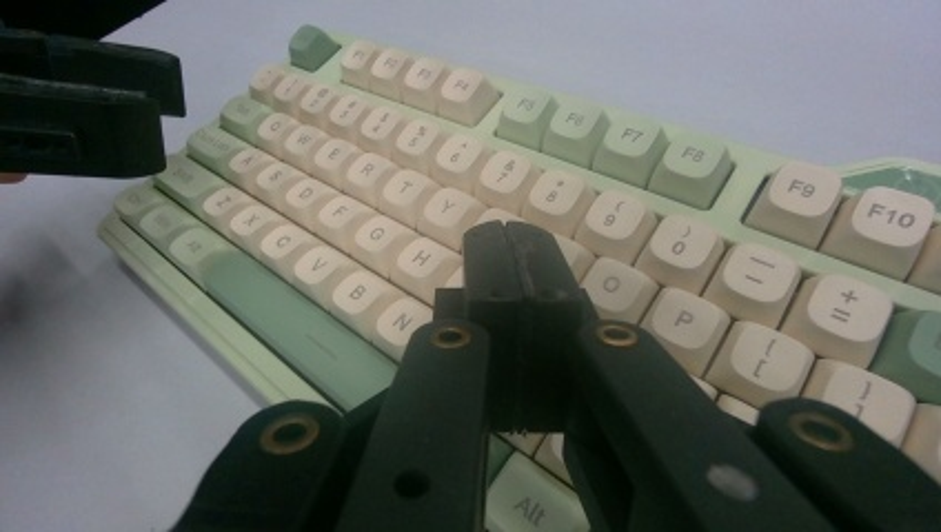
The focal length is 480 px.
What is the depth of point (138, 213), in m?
0.18
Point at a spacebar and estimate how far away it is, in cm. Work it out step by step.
Position in the image: (334, 360)
Endpoints: (277, 353), (314, 306)
Span in pixels = √((314 − 277)² + (353 − 306)²) = 60 px
True span ≈ 1.7 cm
Depth = focal length × true span / span in pixels = 480 × 1.7 / 60 = 13.6 cm
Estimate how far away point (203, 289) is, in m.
0.17
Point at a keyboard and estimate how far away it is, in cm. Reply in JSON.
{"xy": [742, 249], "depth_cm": 11.7}
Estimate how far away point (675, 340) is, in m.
0.11
